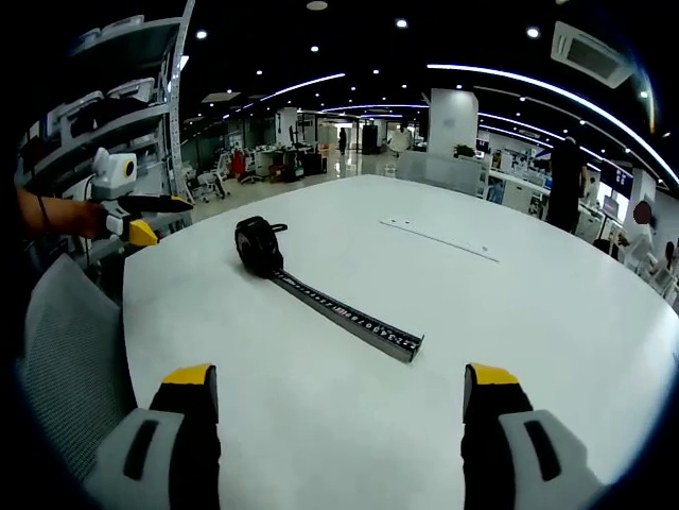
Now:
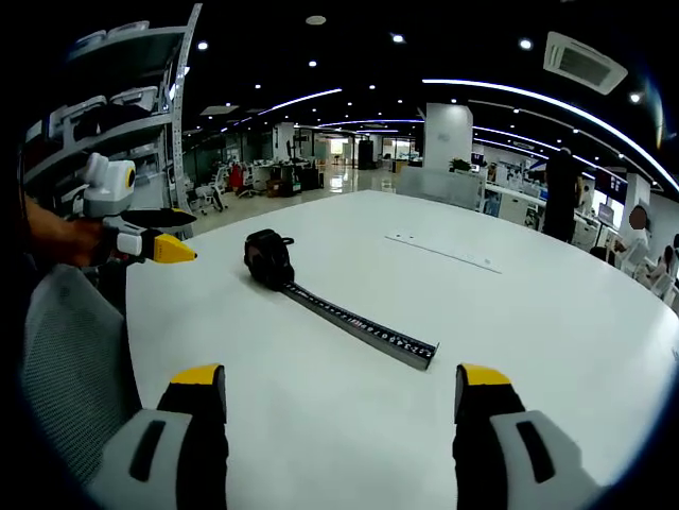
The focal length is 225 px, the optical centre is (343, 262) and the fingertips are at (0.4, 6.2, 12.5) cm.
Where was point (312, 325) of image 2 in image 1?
[299, 314]
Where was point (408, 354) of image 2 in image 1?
[393, 345]
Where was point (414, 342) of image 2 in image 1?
[398, 333]
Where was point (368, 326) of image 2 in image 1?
[353, 315]
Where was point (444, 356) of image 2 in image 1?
[428, 349]
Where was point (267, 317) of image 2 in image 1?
[256, 306]
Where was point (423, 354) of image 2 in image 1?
[408, 346]
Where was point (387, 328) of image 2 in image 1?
[372, 318]
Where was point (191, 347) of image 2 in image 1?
[184, 341]
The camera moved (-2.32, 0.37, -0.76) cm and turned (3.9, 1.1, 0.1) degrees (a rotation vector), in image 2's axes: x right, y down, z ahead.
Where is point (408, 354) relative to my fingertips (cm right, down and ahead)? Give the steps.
Same point in image 1: (393, 345)
Lens distortion: too large to triangulate
Estimated depth ≈ 21.8 cm
Right of the camera ≈ 7.0 cm
Down from the camera ≈ 9.8 cm
Offset = (right, down, depth) − fingertips = (7.0, 9.8, 21.8) − (0.4, 6.2, 12.5) = (6.6, 3.6, 9.3) cm
Between the fingers? no
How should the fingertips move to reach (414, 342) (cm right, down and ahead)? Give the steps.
Same point in image 1: (398, 333)
Lens distortion: too large to triangulate
Estimated depth ≈ 22.9 cm
Right of the camera ≈ 7.8 cm
Down from the camera ≈ 8.9 cm
Offset = (right, down, depth) − fingertips = (7.8, 8.9, 22.9) − (0.4, 6.2, 12.5) = (7.4, 2.7, 10.4) cm
Between the fingers? no
